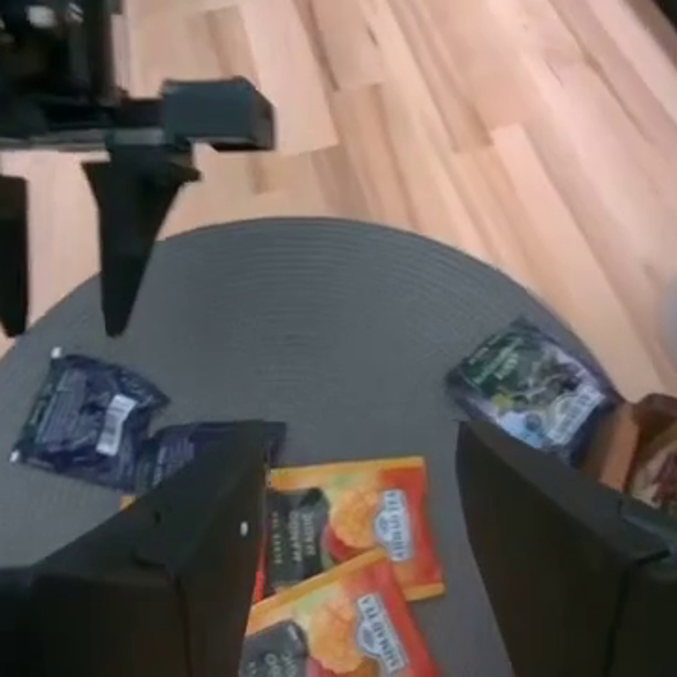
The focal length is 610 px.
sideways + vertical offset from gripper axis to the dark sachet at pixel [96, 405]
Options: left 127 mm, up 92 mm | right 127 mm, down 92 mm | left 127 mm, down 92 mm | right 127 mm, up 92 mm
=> left 127 mm, down 92 mm
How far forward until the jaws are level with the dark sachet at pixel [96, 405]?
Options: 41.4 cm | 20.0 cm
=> 20.0 cm
